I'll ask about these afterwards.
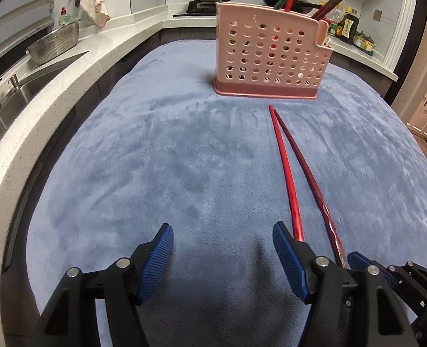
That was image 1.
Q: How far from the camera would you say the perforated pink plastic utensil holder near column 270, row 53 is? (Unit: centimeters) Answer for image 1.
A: 21.7 centimetres
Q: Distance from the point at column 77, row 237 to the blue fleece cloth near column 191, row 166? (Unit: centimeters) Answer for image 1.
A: 13.8 centimetres
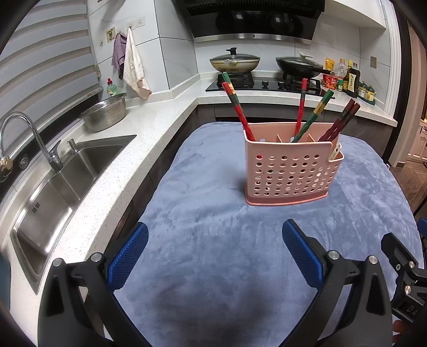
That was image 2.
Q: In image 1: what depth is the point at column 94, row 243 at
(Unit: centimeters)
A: 13.9 centimetres
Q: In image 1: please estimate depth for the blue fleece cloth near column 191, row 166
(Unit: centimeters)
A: 18.7 centimetres
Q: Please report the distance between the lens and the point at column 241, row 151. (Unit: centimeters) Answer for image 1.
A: 20.2 centimetres
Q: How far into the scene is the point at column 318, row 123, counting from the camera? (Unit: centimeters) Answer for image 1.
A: 23.6 centimetres
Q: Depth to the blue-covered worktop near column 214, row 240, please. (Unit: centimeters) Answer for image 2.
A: 26.0 centimetres
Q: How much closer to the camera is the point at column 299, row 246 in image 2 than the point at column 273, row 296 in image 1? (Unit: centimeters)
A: 4.2 centimetres
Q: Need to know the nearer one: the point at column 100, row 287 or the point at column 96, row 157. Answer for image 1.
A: the point at column 100, row 287
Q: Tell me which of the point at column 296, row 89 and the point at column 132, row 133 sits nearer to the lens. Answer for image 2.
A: the point at column 132, row 133
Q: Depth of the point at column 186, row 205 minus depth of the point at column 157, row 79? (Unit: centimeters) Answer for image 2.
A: -39.4 centimetres
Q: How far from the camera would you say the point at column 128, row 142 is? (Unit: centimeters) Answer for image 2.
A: 47.4 centimetres
